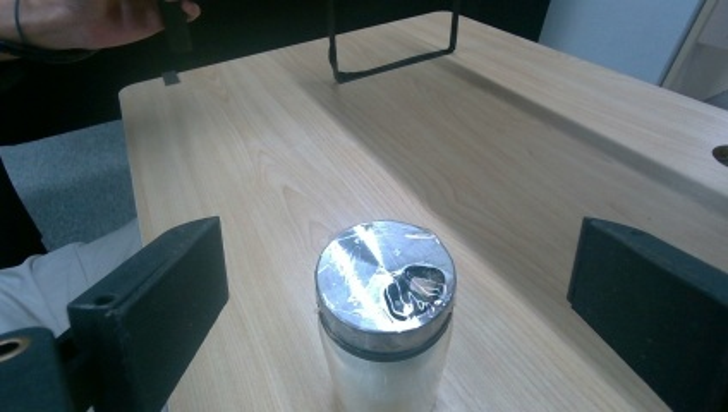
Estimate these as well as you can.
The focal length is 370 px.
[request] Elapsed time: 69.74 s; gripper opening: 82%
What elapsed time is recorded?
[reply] The recorded elapsed time is 69.74 s.
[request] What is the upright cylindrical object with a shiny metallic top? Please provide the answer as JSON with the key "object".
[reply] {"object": "jar"}
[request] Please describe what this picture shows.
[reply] The picture shows a clear cylindrical container with a shiny silver lid on a light wood-grain table, positioned between two dark gripper jaws, with a person's hand visible at the upper left.
[request] Let me check the distance from the surface at x=287, y=378 to the jar at x=385, y=323.
[reply] Approx. 12.8 centimetres.
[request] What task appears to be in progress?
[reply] The gripper appears to be approaching the container in order to grasp it.
